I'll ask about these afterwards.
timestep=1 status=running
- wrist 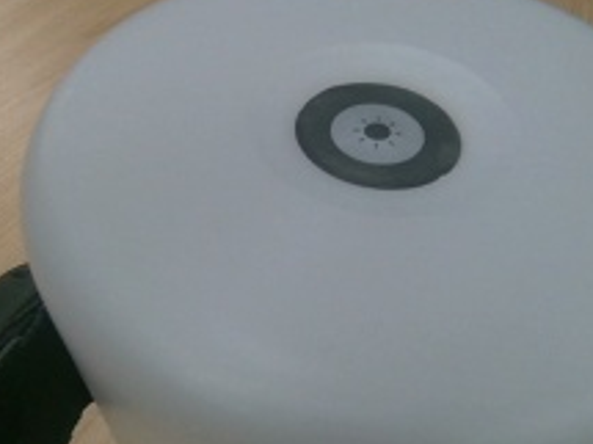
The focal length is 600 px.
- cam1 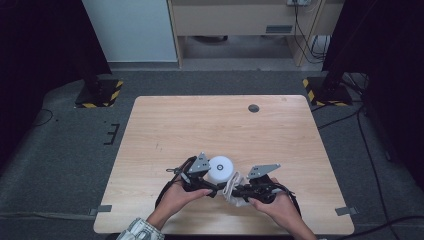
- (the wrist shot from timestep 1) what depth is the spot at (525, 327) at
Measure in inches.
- approx. 2.1 in
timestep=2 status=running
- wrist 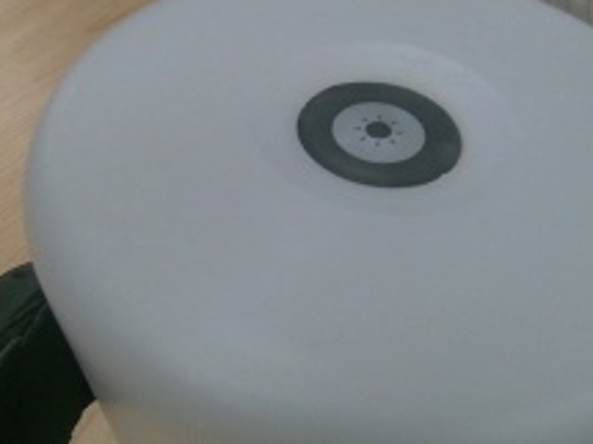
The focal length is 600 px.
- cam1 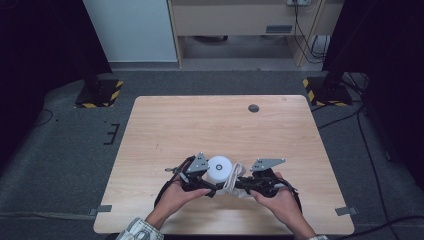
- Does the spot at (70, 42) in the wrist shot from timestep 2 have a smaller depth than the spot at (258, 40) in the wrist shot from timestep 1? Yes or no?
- no
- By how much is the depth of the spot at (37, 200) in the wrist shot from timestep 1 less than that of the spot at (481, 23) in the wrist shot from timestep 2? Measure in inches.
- 0.9 in
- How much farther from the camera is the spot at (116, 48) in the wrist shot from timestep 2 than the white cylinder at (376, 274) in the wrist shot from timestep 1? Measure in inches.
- 0.9 in
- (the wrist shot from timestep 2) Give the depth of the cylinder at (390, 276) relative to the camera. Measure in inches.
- approx. 2.3 in
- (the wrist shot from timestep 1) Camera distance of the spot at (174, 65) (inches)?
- approx. 2.9 in
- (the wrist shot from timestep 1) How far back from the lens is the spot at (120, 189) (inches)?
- approx. 2.4 in
